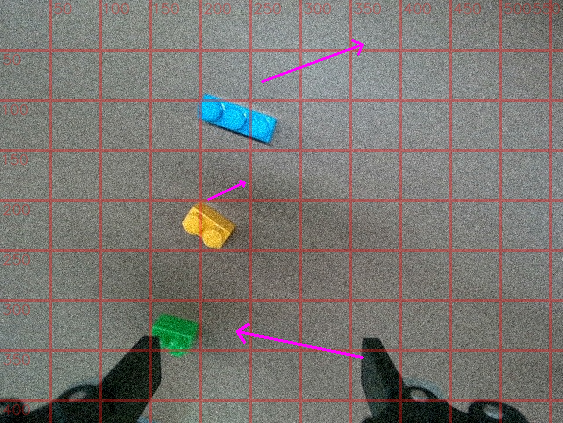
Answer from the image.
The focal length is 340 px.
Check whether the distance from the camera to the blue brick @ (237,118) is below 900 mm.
Yes.

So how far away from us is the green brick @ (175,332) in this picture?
518 mm.

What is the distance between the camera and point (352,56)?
435 mm.

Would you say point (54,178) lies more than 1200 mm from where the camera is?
No.

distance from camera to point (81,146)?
483 mm.

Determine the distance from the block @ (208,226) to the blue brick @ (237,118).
150 mm.

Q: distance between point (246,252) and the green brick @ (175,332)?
165 mm.

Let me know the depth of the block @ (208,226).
463 mm.

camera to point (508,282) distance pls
504 mm.

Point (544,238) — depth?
484 mm.

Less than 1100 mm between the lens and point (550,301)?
Yes.

